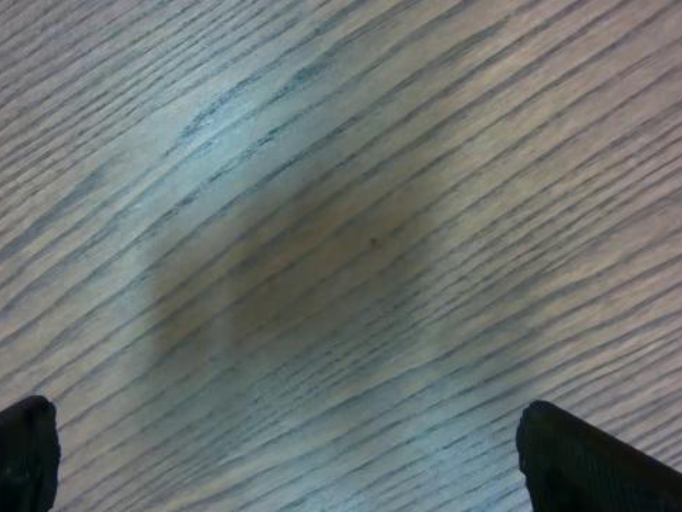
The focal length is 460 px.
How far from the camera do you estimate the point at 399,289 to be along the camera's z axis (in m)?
0.173

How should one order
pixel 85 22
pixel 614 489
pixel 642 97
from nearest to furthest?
pixel 614 489 < pixel 85 22 < pixel 642 97

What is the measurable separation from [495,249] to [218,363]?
0.365ft

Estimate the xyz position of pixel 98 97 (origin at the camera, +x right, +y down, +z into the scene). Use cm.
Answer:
(-8.3, -5.5, 15.1)

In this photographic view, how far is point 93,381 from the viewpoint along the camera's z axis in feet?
0.549

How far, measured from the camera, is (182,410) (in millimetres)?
173

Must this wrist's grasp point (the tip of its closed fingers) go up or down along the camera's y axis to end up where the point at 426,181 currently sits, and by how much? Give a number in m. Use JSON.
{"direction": "up", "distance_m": 0.061}

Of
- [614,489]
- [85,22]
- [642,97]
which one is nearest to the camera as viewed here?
[614,489]

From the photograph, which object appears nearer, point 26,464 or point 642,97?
point 26,464

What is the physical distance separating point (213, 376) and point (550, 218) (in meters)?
0.138

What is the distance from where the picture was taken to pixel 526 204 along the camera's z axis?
0.567ft

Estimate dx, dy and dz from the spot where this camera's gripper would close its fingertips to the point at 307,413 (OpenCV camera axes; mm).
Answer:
(-4, 26, 84)

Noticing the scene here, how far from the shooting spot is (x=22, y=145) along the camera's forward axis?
15.1 centimetres

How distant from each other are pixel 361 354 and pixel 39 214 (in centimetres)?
12.9

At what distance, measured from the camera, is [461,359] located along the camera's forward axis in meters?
0.181

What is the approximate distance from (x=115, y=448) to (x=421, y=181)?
155 millimetres

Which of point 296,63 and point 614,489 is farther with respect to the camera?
point 296,63

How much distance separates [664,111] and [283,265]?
0.477 feet

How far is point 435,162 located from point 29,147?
5.64 inches

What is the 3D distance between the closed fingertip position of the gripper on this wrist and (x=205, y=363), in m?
0.087

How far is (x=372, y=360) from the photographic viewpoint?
0.177m

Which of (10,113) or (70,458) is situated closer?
(10,113)

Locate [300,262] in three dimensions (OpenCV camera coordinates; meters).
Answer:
(-0.015, 0.002, 0.168)

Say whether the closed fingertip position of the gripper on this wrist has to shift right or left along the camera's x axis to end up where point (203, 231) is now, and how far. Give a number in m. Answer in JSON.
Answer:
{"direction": "left", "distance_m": 0.040}

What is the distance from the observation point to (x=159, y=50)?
151 mm

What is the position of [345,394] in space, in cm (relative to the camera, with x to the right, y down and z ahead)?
(0.2, 5.3, 17.8)

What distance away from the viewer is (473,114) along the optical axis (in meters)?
0.165
